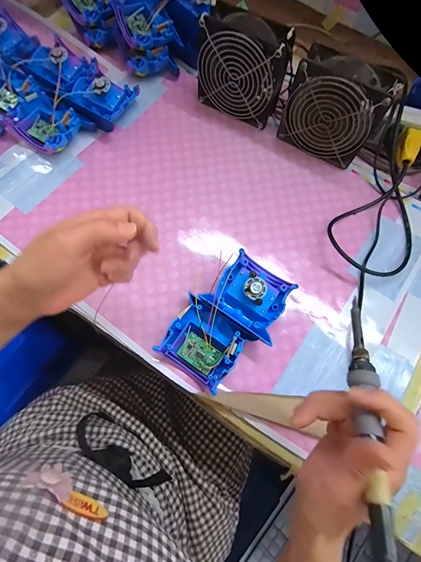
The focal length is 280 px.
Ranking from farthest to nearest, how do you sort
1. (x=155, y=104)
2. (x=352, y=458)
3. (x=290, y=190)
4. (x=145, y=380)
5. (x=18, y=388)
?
(x=18, y=388), (x=145, y=380), (x=155, y=104), (x=290, y=190), (x=352, y=458)

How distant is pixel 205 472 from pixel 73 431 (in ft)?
0.68

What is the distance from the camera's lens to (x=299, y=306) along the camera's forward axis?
1.189 feet

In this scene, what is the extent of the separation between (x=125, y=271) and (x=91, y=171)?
0.24 meters

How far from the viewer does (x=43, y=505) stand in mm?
194

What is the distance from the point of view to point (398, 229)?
1.304ft

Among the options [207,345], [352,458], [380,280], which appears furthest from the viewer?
[380,280]

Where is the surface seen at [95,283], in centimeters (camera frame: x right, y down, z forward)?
(-10.4, 0.2, 25.5)

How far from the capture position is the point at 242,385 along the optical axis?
0.33 metres

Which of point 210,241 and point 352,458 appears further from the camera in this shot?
point 210,241

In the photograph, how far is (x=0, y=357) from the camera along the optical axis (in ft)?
1.51

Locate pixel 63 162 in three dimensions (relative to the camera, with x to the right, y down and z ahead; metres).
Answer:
(-0.216, -0.173, 0.413)

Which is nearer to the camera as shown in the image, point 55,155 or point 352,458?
point 352,458

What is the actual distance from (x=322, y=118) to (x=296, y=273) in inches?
8.31

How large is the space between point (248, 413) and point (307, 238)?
0.783 feet

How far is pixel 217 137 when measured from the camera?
0.44 meters

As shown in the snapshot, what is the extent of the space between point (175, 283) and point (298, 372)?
0.19 metres

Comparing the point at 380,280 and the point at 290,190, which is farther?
the point at 290,190

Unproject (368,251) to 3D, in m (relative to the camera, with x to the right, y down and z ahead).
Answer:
(0.218, -0.040, 0.388)

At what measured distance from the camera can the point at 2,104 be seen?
1.368ft

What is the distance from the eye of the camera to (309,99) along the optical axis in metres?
0.37

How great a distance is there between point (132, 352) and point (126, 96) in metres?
0.37

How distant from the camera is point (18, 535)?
17.3cm
